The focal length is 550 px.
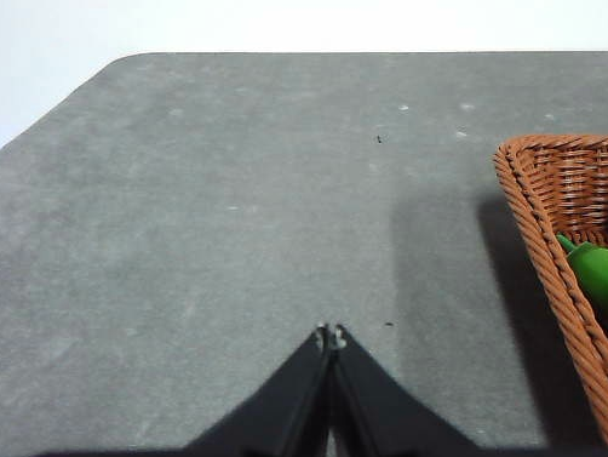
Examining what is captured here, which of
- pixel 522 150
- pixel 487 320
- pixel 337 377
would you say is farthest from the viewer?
pixel 522 150

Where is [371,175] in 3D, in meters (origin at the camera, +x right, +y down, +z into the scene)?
(0.055, -0.043, 0.445)

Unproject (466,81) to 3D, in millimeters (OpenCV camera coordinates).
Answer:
(186, -167, 622)

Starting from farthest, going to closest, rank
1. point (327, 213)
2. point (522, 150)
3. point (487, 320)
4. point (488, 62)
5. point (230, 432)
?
point (488, 62) > point (327, 213) > point (522, 150) > point (487, 320) > point (230, 432)

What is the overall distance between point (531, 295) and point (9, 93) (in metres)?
0.742

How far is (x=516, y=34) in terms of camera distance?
27.74 inches

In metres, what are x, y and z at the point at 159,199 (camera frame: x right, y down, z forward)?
(-0.110, -0.022, 0.424)

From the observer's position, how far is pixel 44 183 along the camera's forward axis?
451 mm

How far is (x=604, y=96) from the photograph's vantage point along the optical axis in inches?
22.55

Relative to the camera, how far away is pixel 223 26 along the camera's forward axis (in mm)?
717

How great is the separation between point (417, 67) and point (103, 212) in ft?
1.414

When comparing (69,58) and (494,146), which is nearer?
(494,146)

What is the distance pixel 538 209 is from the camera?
27.7cm

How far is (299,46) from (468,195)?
0.400 metres

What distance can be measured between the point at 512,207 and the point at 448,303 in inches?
2.62

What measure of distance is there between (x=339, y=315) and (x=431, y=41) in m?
0.521

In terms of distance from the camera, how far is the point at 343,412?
102 millimetres

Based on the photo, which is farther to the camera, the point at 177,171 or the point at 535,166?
the point at 177,171

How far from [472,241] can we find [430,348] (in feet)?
0.347

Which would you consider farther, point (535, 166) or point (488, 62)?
point (488, 62)

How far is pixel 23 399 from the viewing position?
0.888ft

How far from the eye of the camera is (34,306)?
1.073 feet

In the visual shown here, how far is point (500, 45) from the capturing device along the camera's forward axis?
0.712 metres
